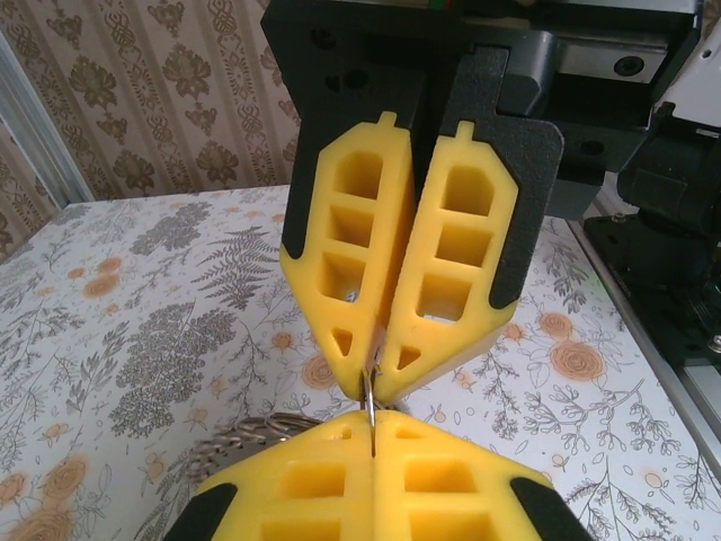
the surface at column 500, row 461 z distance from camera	0.069 m
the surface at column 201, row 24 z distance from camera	0.569 m
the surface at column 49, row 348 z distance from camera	0.427 m
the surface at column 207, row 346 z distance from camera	0.405 m
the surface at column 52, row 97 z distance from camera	0.639 m
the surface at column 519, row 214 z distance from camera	0.092 m
